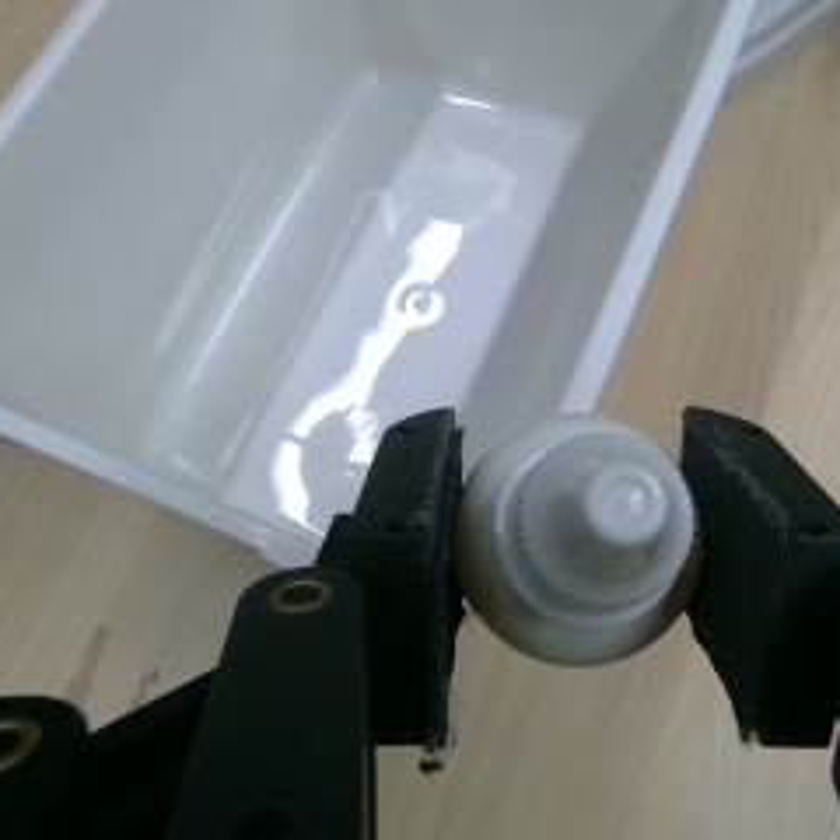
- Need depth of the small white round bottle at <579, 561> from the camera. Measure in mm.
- The depth is 81 mm.
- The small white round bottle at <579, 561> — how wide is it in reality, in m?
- My estimate is 0.028 m.
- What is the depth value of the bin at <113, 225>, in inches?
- I'd estimate 10.3 in.
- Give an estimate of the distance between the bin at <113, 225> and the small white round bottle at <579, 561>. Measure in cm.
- That's roughly 24.3 cm.
